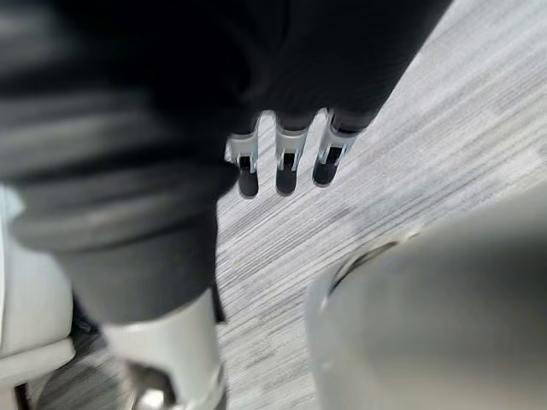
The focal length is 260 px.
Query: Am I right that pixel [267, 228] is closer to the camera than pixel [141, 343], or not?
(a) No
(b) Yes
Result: a
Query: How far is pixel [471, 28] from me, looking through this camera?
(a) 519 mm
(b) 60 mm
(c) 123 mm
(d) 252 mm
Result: a
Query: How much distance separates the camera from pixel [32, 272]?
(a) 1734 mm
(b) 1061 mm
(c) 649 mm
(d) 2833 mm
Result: c
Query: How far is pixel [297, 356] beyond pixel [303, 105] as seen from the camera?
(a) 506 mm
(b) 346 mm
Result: a
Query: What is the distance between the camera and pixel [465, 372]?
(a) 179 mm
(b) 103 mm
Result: a
